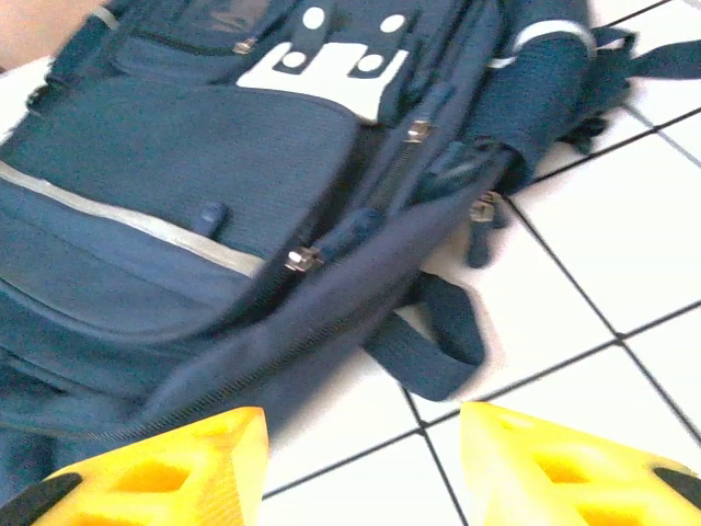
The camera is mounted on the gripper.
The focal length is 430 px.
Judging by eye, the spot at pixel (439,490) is 18 centimetres from the camera.
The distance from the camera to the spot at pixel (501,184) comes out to 22 centimetres.
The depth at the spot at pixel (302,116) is 23 centimetres.
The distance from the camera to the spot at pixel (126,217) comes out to 21 centimetres.
